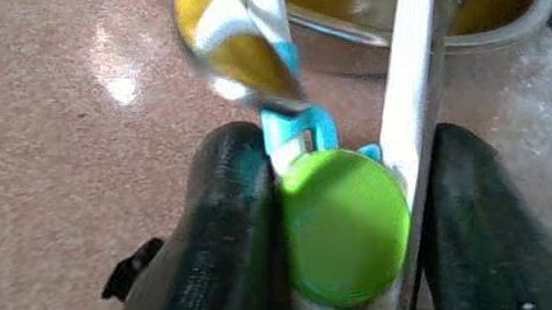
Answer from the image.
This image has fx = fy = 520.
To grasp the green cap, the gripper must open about 1.9 centimetres.
